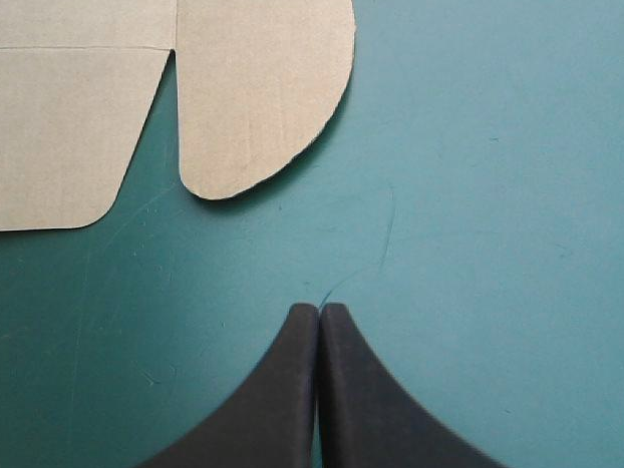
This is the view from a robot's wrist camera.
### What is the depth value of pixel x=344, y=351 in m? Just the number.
0.095

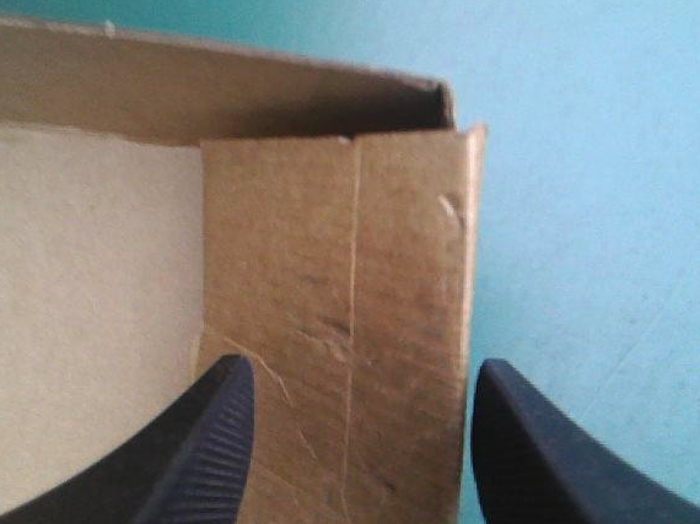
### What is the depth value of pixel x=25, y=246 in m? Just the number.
0.230

